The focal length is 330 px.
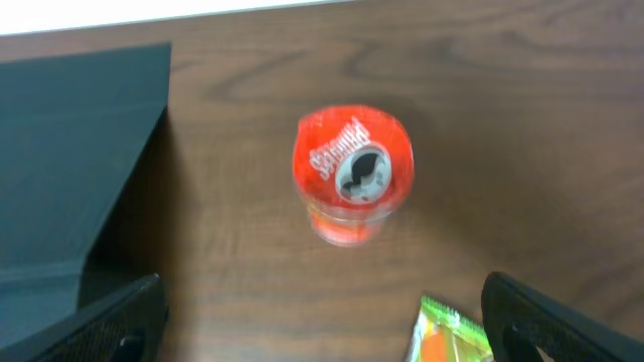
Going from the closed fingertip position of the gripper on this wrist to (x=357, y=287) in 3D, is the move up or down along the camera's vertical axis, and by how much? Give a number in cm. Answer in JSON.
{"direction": "down", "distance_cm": 5.0}

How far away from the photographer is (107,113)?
317mm

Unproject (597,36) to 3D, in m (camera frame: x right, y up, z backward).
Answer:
(0.279, 0.143, -0.324)

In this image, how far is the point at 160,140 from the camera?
0.308 metres

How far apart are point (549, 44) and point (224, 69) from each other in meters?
0.328

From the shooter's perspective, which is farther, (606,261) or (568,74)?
(568,74)

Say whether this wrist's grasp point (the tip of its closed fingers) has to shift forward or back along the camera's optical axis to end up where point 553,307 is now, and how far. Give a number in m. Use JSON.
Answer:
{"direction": "back", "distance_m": 0.025}

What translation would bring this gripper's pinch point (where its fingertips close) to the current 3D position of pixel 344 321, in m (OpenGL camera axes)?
(0.020, -0.074, -0.156)

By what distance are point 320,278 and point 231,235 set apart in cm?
8.2

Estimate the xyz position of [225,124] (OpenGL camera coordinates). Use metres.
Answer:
(-0.089, 0.053, -0.311)

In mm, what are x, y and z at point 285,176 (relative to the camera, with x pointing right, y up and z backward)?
(-30, 3, -291)

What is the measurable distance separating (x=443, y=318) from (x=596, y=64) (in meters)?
0.287

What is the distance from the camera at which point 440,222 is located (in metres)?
0.271

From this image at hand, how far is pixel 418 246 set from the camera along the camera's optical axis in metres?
0.266

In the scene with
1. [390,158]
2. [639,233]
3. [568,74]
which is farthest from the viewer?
[568,74]

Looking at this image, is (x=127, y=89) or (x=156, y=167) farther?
(x=127, y=89)

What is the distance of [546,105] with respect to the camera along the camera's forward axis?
302mm

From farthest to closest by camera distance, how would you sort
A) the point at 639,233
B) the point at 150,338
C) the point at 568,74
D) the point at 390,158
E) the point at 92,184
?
the point at 568,74
the point at 639,233
the point at 92,184
the point at 390,158
the point at 150,338

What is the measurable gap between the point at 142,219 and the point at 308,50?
0.742ft

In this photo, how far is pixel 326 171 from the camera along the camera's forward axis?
18.2 centimetres

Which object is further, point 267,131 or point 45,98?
point 45,98

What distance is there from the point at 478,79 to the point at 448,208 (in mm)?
135

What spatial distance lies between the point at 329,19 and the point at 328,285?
0.269 meters

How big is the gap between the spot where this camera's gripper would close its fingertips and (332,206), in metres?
0.089

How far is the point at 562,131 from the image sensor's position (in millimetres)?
293

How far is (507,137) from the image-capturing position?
294 millimetres

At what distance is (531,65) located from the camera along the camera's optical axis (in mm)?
317
